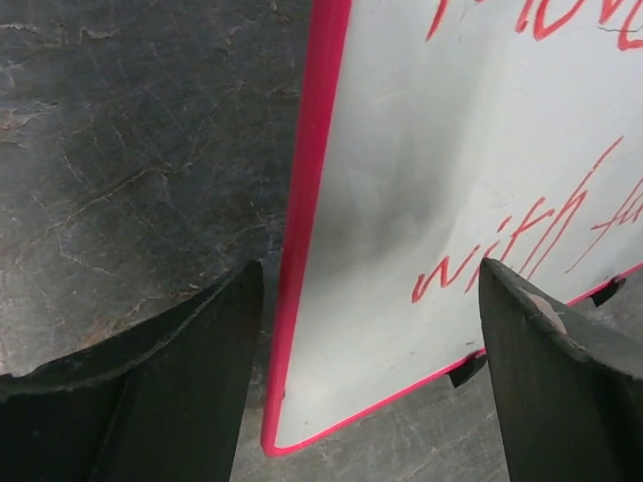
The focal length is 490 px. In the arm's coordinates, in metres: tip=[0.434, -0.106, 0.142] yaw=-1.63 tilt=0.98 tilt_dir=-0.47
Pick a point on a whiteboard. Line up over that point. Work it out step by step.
Whiteboard: pixel (396, 185)
Spot straight below the gripper: (357, 269)
Gap right in the picture ≈ 0.001 m
Gap up in the picture ≈ 0.025 m
Picture right, in the arm's axes = (cos(yaw), sin(yaw)) = (cos(-1.63), sin(-1.63)) = (-0.059, -0.998)
Picture up, in the arm's axes = (-sin(yaw), cos(yaw)) = (0.998, -0.059)
Move = gap right × picture right + gap up × picture up = 0.001 × (-0.059, -0.998) + 0.025 × (0.998, -0.059) = (0.025, -0.002) m
Goal = tip + move = (0.434, -0.106) + (0.025, -0.002) = (0.459, -0.108) m
Length of the move = √(0.025² + (-0.002)²) = 0.025 m
Lined up to begin with (within 0.02 m)? 0.025 ≥ 0.02, so no
